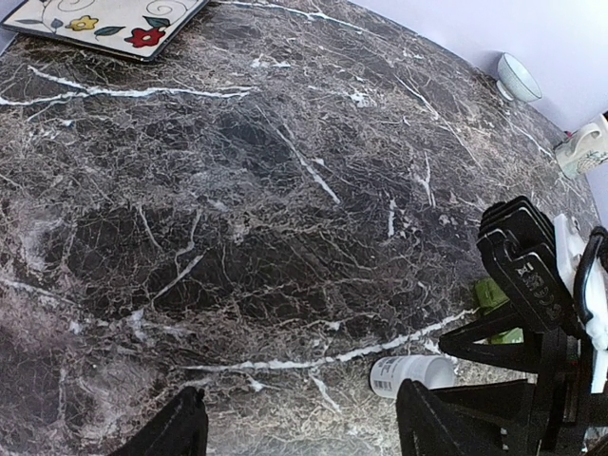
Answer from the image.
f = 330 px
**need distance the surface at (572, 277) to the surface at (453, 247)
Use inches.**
around 9.1 in

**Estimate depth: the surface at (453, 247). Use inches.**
around 11.9 in

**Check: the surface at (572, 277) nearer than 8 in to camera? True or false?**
true

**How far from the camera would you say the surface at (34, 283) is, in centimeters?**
around 16.6 cm

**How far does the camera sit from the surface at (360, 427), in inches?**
around 8.1 in

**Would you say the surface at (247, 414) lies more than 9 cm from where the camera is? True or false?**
true

